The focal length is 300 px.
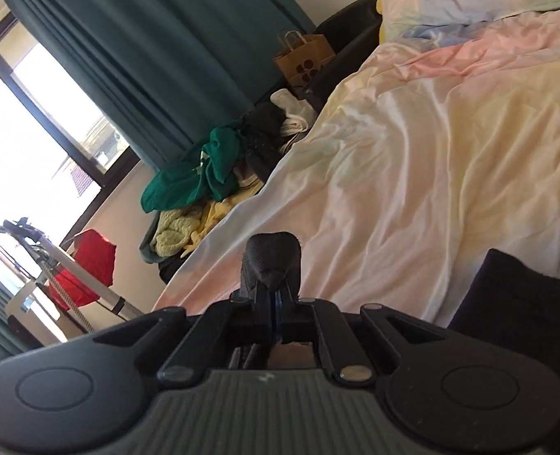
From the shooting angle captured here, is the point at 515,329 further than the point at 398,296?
No

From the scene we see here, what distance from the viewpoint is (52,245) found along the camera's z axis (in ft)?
2.939

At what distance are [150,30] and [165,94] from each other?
0.391 meters

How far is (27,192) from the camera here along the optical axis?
1.394 metres

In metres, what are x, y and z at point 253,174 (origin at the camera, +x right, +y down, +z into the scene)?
(-0.104, -0.211, 1.201)

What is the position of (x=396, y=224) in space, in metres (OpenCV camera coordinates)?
(0.126, -0.002, 0.316)

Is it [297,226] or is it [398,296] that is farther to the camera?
[297,226]

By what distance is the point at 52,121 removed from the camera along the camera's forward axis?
1.317m

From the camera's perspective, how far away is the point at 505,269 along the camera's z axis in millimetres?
170

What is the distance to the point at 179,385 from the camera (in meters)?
0.054

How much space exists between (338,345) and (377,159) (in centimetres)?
37.3

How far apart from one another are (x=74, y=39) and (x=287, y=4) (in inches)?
50.01

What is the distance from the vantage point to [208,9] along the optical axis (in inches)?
53.96

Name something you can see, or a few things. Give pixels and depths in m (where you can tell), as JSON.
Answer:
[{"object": "sheet", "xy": [447, 164], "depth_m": 0.308}, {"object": "paper bag", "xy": [301, 62], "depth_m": 1.383}, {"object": "black trousers", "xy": [528, 321]}]

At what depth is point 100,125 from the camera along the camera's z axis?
1451 mm

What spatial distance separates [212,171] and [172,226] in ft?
1.039

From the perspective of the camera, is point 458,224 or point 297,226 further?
point 297,226

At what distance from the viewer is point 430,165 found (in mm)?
332
